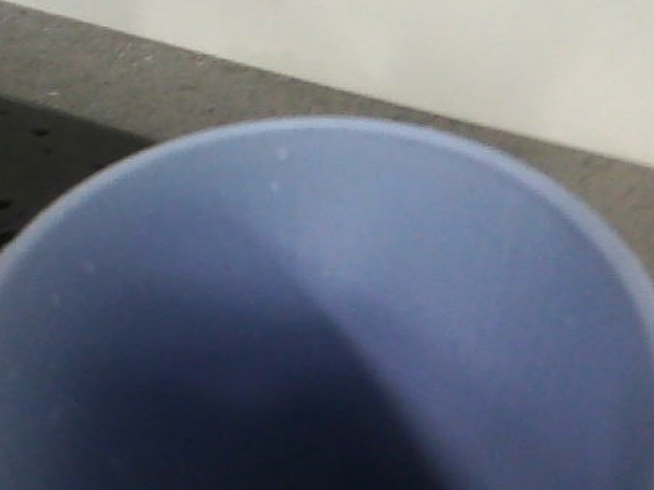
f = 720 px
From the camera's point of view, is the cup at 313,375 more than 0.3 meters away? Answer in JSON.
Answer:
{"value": false}
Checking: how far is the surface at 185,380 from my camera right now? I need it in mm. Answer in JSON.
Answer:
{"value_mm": 122}
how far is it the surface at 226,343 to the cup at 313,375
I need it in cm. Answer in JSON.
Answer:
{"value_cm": 2.0}
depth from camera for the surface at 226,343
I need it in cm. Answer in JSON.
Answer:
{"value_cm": 12.6}
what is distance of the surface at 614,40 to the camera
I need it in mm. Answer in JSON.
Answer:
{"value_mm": 361}
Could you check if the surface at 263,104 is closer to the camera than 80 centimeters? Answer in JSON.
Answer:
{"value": true}
